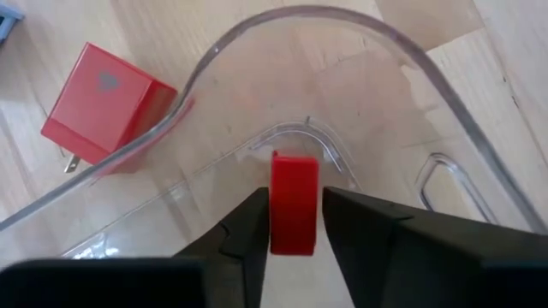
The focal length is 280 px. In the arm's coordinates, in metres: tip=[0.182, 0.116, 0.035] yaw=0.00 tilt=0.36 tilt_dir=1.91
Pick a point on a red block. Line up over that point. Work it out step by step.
Red block: at (293, 203)
Going straight down, the gripper lands at: (299, 200)
Gap right in the picture ≈ -0.001 m
Gap up in the picture ≈ 0.002 m
Picture right, in the arm's axes = (cos(yaw), sin(yaw)) = (cos(0.00), sin(0.00)) = (1.000, 0.000)
Picture up, in the arm's axes = (-sin(yaw), cos(yaw)) = (0.000, 1.000)
Move = gap right × picture right + gap up × picture up = -0.001 × (1.000, 0.000) + 0.002 × (0.000, 1.000) = (-0.001, 0.002) m
Target = tip + move = (0.182, 0.116) + (-0.001, 0.002) = (0.181, 0.118) m
Distance to move = √((-0.001)² + 0.002²) = 0.002 m
Lined up before the move (within 0.02 m)? 0.002 < 0.02, so yes
